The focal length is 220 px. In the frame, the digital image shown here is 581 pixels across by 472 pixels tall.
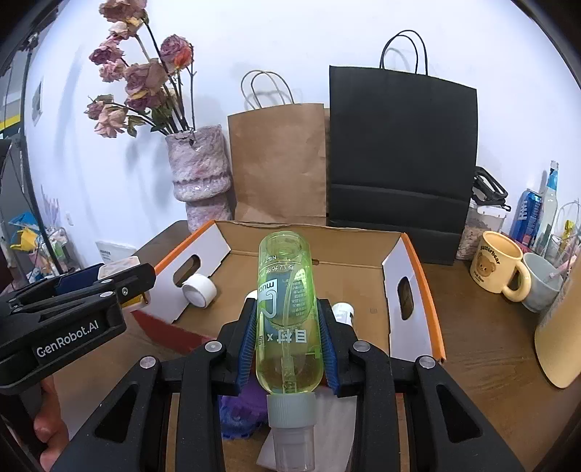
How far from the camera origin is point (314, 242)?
0.355 m

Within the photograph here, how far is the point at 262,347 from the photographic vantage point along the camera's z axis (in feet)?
0.292

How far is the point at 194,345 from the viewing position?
0.187 meters

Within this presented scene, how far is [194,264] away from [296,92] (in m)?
0.374

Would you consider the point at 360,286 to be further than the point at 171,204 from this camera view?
No

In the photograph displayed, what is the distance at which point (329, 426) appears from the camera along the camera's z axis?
0.122m

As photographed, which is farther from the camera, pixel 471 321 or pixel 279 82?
pixel 279 82

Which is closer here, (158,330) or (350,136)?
(158,330)

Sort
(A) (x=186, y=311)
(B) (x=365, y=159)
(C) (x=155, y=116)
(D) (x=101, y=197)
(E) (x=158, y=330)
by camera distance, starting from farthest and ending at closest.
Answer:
(D) (x=101, y=197) → (C) (x=155, y=116) → (B) (x=365, y=159) → (A) (x=186, y=311) → (E) (x=158, y=330)

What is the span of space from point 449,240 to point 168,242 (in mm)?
584

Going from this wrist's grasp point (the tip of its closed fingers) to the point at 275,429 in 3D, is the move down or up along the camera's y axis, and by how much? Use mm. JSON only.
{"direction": "down", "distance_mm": 34}

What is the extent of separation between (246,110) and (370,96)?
0.272 metres

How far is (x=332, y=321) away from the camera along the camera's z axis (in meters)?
0.092

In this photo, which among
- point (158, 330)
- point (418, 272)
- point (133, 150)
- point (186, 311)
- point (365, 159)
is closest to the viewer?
point (158, 330)

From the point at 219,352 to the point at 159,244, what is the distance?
1.588 ft

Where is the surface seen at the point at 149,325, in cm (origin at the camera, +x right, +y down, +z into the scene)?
(-15.4, 8.9, 20.4)

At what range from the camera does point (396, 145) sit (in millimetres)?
284

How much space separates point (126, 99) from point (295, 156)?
0.334 m

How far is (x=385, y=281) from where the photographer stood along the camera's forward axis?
1.000 ft

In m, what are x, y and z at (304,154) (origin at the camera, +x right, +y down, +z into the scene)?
(0.031, -0.163, 0.375)

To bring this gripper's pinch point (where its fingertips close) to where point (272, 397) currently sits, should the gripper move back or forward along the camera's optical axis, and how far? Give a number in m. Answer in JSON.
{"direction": "back", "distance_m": 0.056}

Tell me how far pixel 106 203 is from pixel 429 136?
41.99 inches

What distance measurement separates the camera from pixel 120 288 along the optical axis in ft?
0.332

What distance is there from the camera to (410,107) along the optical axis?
0.248m

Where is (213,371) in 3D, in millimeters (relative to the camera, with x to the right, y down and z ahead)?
(-26, 43, 65)

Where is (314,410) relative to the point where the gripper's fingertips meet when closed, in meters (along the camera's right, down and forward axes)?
(0.010, 0.029, -0.058)

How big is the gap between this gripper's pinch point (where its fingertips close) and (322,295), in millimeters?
186
